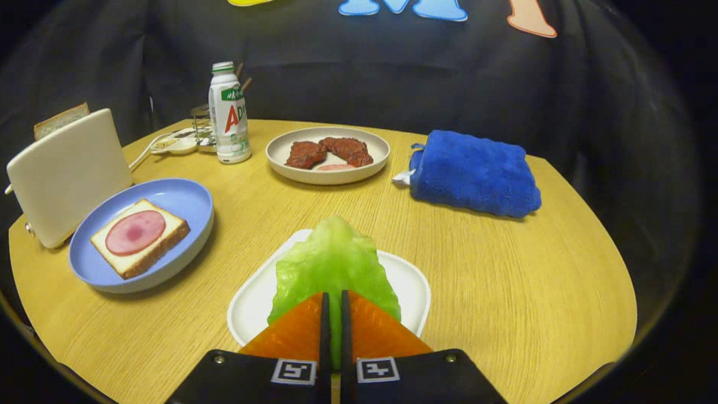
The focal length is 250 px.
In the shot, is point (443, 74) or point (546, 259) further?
point (443, 74)

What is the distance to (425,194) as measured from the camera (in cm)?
32.5

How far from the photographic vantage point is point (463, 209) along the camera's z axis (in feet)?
1.066

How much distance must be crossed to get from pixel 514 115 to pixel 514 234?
48.7cm

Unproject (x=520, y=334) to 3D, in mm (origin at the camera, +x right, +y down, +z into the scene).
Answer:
(149, 136, 156)

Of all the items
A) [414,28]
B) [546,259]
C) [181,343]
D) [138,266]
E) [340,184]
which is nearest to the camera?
[181,343]

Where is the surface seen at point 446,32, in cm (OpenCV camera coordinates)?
(25.0, -51.9, 48.5)

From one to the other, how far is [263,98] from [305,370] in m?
0.789

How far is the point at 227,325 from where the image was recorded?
15.5 centimetres

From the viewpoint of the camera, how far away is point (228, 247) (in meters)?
0.232

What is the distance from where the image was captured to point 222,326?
153mm

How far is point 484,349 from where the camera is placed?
0.148 meters

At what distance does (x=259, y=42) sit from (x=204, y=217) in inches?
26.86

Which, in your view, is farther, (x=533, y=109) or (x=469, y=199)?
(x=533, y=109)

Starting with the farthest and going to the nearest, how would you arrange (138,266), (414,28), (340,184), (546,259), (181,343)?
(414,28)
(340,184)
(546,259)
(138,266)
(181,343)

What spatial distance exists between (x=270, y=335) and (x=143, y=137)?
3.770ft

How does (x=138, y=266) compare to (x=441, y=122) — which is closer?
(x=138, y=266)

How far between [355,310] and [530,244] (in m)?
0.275

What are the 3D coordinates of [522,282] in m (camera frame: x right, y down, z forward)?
(0.180, 0.100, 0.214)

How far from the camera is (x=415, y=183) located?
1.060 ft

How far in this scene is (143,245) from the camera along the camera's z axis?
0.178 metres

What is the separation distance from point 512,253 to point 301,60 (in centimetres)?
72.3

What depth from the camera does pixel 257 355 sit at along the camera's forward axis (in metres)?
0.072
